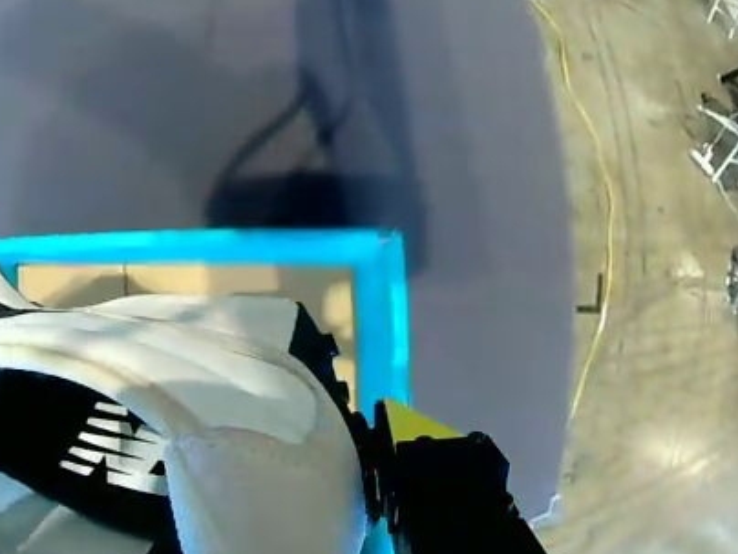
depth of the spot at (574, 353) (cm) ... 38.3
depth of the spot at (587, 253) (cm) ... 127.3
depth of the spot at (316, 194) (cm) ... 33.7
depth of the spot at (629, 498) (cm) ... 135.5
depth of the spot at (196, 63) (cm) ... 31.7
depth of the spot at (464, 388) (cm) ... 36.0
